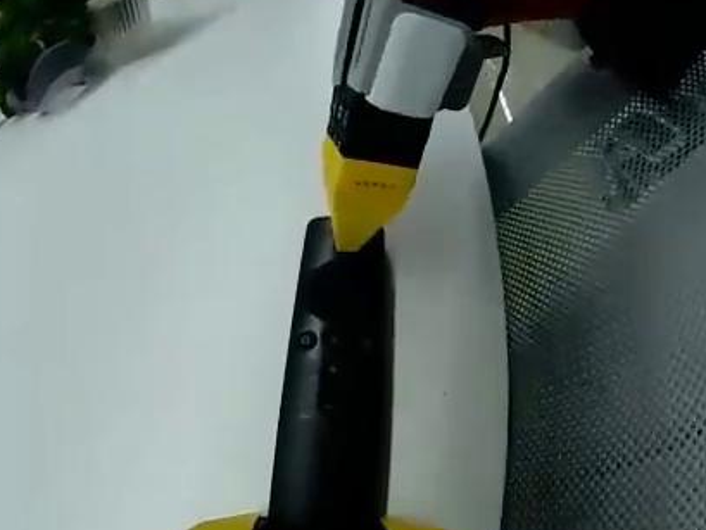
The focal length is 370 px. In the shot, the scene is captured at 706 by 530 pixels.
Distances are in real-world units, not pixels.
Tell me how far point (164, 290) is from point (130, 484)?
0.093 meters

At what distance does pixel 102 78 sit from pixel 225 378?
1.546ft

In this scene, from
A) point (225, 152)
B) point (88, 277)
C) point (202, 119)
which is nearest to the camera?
point (88, 277)

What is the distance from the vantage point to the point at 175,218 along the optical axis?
19.2 cm

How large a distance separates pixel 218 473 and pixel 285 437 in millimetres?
32

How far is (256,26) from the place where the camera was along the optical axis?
430 mm

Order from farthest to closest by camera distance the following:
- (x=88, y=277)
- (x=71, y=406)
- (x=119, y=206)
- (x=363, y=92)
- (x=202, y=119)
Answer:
(x=202, y=119) > (x=119, y=206) > (x=88, y=277) > (x=71, y=406) > (x=363, y=92)

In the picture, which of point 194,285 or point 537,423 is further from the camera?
point 194,285

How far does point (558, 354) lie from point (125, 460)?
187 millimetres

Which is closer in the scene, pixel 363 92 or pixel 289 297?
pixel 363 92

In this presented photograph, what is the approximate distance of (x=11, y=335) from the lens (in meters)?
0.141

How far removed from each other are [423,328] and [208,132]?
0.209m

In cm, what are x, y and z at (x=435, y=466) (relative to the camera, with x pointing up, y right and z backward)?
(-7.5, 3.3, -12.2)

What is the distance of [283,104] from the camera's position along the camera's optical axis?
0.887ft

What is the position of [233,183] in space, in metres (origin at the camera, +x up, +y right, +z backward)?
(0.051, -0.070, -0.209)

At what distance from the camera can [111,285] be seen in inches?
6.41

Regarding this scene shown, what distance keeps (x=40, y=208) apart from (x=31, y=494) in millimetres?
211

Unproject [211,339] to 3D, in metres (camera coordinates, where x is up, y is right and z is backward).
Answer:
(-0.031, -0.062, -0.148)

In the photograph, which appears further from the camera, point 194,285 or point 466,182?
point 466,182

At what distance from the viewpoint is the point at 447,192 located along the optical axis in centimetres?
21.4

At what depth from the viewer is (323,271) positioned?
0.506 ft

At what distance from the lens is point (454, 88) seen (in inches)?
4.16

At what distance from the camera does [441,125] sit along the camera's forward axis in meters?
0.263
